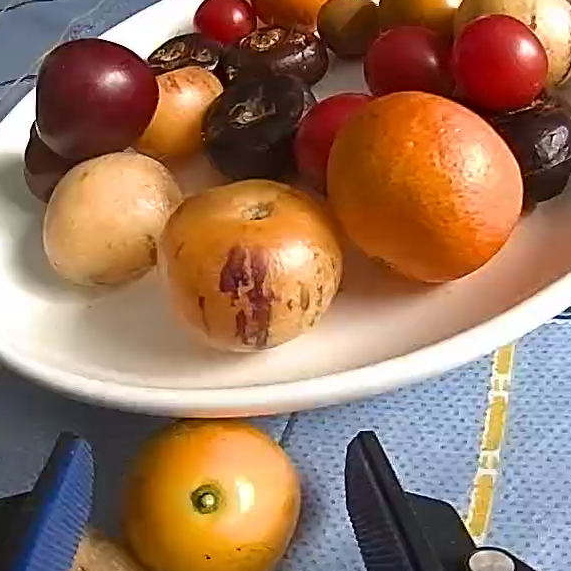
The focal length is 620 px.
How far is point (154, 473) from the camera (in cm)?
11.3
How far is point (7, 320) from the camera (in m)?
0.170
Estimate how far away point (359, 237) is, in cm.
13.7
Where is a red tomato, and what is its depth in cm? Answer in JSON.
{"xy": [225, 17], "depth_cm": 25.9}
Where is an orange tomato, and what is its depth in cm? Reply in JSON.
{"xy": [208, 491], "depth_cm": 10.7}
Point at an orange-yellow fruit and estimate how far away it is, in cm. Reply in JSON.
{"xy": [425, 184], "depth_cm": 12.3}
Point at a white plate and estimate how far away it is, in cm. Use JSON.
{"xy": [114, 347], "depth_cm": 17.0}
